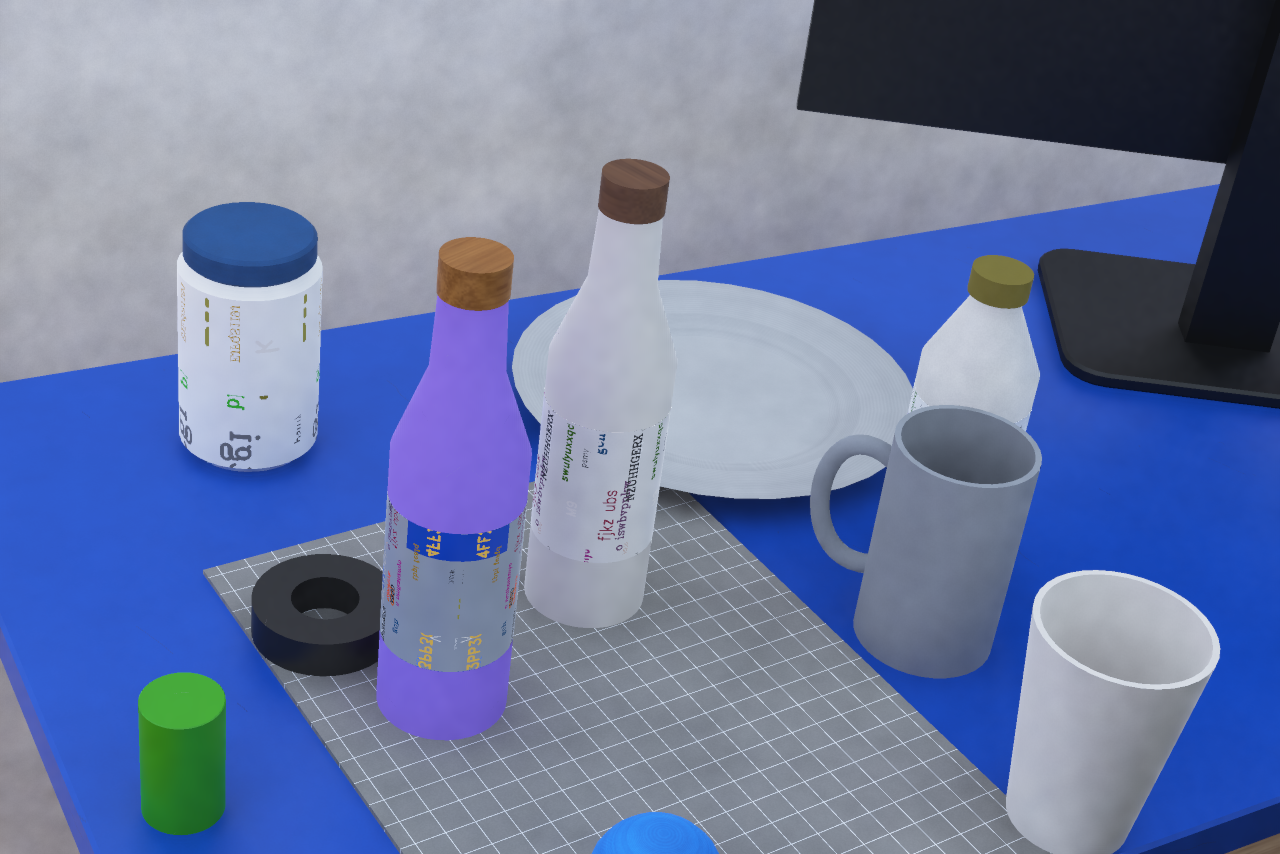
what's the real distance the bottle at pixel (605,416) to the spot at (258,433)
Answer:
22.4 centimeters
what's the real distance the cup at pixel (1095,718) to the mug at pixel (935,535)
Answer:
13.8 centimeters
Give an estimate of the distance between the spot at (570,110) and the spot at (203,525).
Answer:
54.3 centimeters
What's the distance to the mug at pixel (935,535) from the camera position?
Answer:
92.6 centimeters
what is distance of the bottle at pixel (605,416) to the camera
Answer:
90.0 centimeters
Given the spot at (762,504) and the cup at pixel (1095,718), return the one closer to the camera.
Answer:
the cup at pixel (1095,718)
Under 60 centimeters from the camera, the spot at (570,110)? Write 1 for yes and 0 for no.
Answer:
0
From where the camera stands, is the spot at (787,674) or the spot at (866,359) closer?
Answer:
the spot at (787,674)
